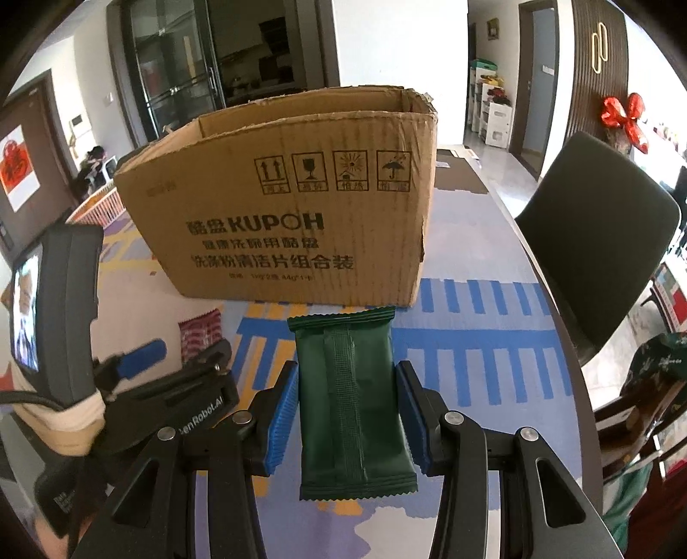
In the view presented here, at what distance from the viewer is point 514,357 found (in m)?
0.173

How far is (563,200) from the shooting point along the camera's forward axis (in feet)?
1.442

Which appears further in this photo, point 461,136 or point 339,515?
point 461,136

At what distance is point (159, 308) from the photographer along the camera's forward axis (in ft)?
0.781

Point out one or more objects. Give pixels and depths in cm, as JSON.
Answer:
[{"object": "green snack packet", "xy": [349, 408], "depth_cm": 10.0}, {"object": "red striped snack packet", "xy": [199, 333], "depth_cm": 20.5}, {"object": "tablecloth", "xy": [493, 327], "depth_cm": 19.4}]

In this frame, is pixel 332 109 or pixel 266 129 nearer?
pixel 266 129

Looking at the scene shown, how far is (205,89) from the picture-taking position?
3.493ft

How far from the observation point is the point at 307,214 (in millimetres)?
148

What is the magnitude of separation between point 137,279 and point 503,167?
9.827ft

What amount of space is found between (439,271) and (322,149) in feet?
0.540

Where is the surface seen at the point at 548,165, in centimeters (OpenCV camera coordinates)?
(186.8, -120.9, 170.3)

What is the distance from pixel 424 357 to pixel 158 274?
0.322 meters

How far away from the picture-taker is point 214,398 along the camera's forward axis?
111 mm

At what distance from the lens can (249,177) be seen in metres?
0.131

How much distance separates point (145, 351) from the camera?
0.527 feet

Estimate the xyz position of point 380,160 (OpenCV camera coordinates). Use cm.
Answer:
(1.6, -6.6, 11.7)

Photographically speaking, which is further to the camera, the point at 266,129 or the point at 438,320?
the point at 438,320

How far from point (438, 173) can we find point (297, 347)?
387 mm
